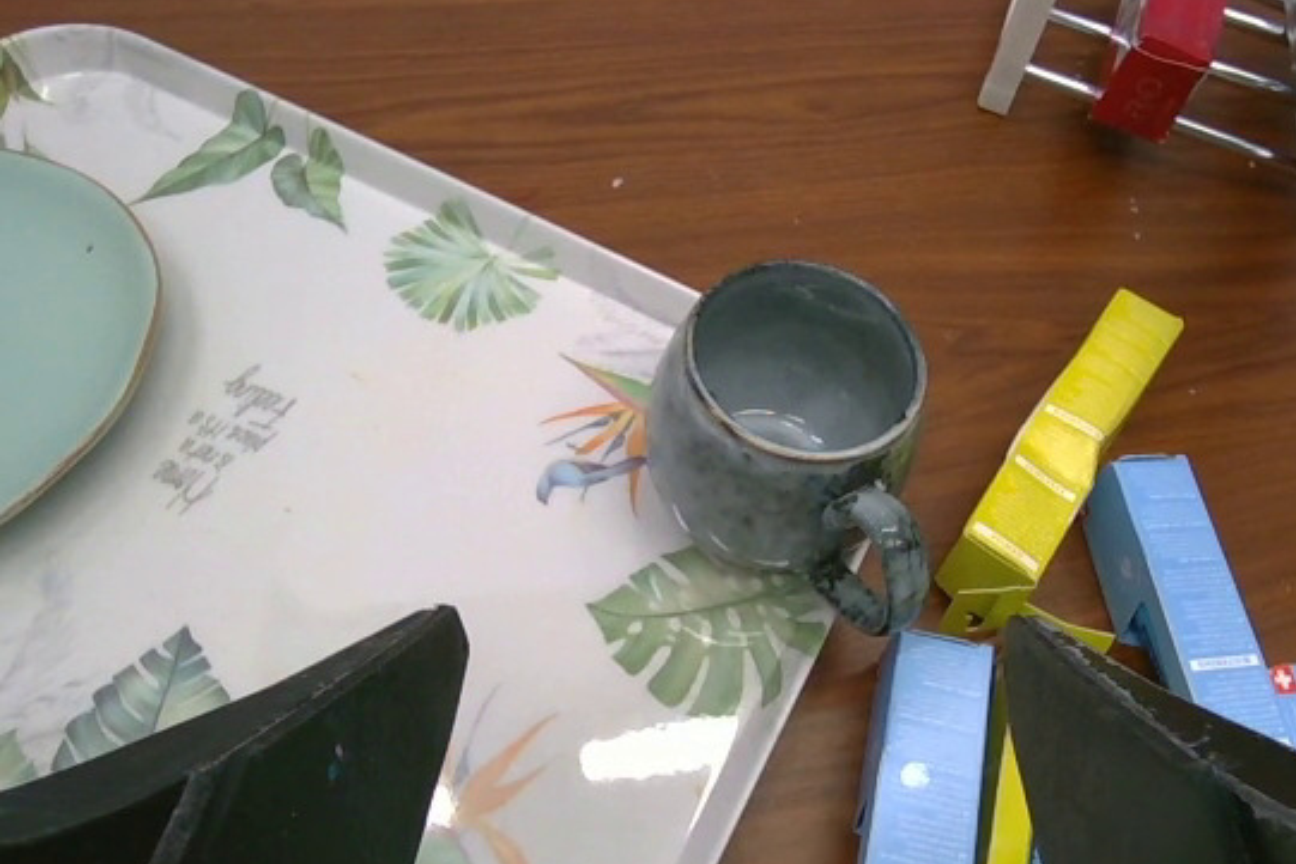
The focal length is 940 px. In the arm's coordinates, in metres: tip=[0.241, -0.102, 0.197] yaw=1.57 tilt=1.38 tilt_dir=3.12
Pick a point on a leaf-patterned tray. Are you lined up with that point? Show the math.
Leaf-patterned tray: pixel (379, 424)
Going straight down, the gripper lands at: (685, 841)
Offset right in the image ≈ -0.126 m
Offset up in the image ≈ 0.150 m
Image right, in the arm's axes = (cos(yaw), sin(yaw)) = (cos(1.57), sin(1.57)) = (0.001, 1.000)
Image up, in the arm's axes = (-sin(yaw), cos(yaw)) = (-1.000, 0.001)
Move = offset right × image right + offset up × image up = -0.126 × (0.001, 1.000) + 0.150 × (-1.000, 0.001) = (-0.150, -0.126) m
New position = tip + move = (0.241, -0.102) + (-0.150, -0.126) = (0.091, -0.228) m
Length of the move = √((-0.150)² + (-0.126)²) = 0.196 m
Lined up (within 0.02 m)? 0.196 ≥ 0.02, so no
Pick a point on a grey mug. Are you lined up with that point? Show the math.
Grey mug: pixel (791, 379)
Going straight down, the gripper lands at: (685, 841)
Offset right in the image ≈ 0.031 m
Offset up in the image ≈ 0.164 m
Image right, in the arm's axes = (cos(yaw), sin(yaw)) = (cos(1.57), sin(1.57)) = (0.001, 1.000)
Image up, in the arm's axes = (-sin(yaw), cos(yaw)) = (-1.000, 0.001)
Move = offset right × image right + offset up × image up = 0.031 × (0.001, 1.000) + 0.164 × (-1.000, 0.001) = (-0.164, 0.031) m
New position = tip + move = (0.241, -0.102) + (-0.164, 0.031) = (0.077, -0.071) m
Length of the move = √((-0.164)² + 0.031²) = 0.167 m
Lined up (within 0.02 m)? 0.167 ≥ 0.02, so no
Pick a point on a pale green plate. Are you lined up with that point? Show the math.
Pale green plate: pixel (77, 259)
Going straight down, the gripper lands at: (685, 841)
Offset right in the image ≈ -0.249 m
Offset up in the image ≈ 0.207 m
Image right, in the arm's axes = (cos(yaw), sin(yaw)) = (cos(1.57), sin(1.57)) = (0.001, 1.000)
Image up, in the arm's axes = (-sin(yaw), cos(yaw)) = (-1.000, 0.001)
Move = offset right × image right + offset up × image up = -0.249 × (0.001, 1.000) + 0.207 × (-1.000, 0.001) = (-0.207, -0.249) m
New position = tip + move = (0.241, -0.102) + (-0.207, -0.249) = (0.034, -0.351) m
Length of the move = √((-0.207)² + (-0.249)²) = 0.324 m
Lined up (within 0.02 m)? 0.324 ≥ 0.02, so no
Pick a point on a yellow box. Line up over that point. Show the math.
Yellow box: pixel (1019, 522)
Going straight down, the gripper lands at: (685, 841)
Offset right in the image ≈ 0.114 m
Offset up in the image ≈ 0.105 m
Image right, in the arm's axes = (cos(yaw), sin(yaw)) = (cos(1.57), sin(1.57)) = (0.001, 1.000)
Image up, in the arm's axes = (-sin(yaw), cos(yaw)) = (-1.000, 0.001)
Move = offset right × image right + offset up × image up = 0.114 × (0.001, 1.000) + 0.105 × (-1.000, 0.001) = (-0.105, 0.114) m
New position = tip + move = (0.241, -0.102) + (-0.105, 0.114) = (0.136, 0.012) m
Length of the move = √((-0.105)² + 0.114²) = 0.155 m
Lined up before the move (within 0.02 m)? 0.155 ≥ 0.02, so no
